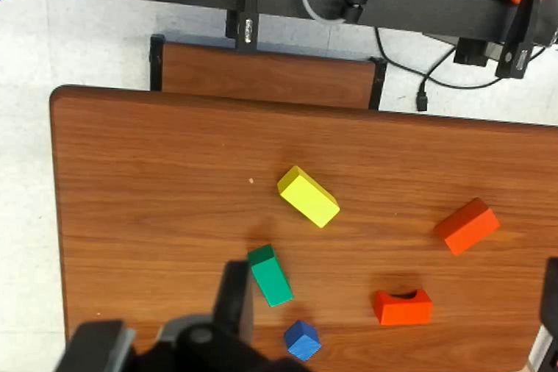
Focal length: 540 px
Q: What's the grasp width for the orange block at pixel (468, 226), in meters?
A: 0.045 meters
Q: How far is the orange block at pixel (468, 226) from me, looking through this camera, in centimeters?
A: 61.3 centimeters
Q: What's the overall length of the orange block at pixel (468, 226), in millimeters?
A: 64 millimeters
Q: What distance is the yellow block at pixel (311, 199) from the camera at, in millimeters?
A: 560 millimeters
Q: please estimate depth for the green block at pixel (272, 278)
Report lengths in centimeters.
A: 56.8 centimeters
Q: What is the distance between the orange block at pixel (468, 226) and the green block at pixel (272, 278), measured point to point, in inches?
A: 9.1 inches
